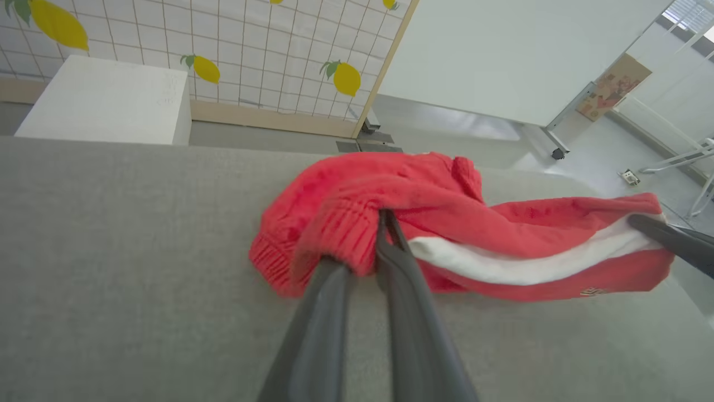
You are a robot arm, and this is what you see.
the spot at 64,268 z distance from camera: 0.137 meters.
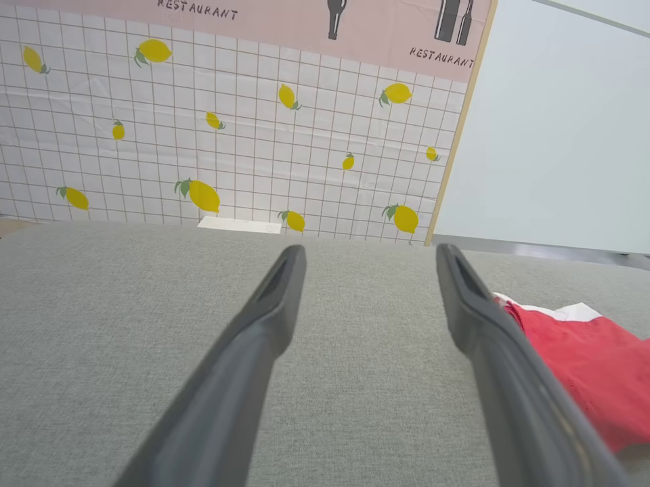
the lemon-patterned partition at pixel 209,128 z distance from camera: 0.863 meters.
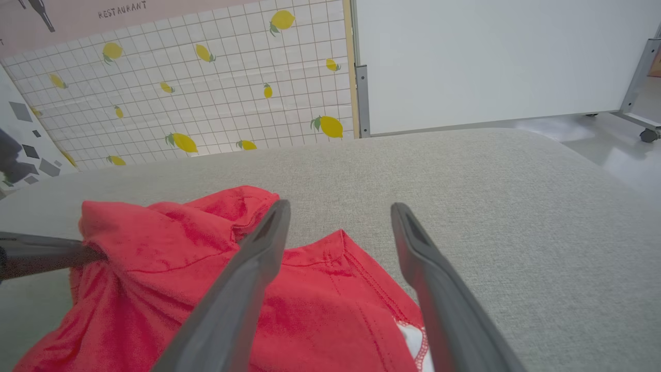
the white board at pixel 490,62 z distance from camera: 0.937 meters.
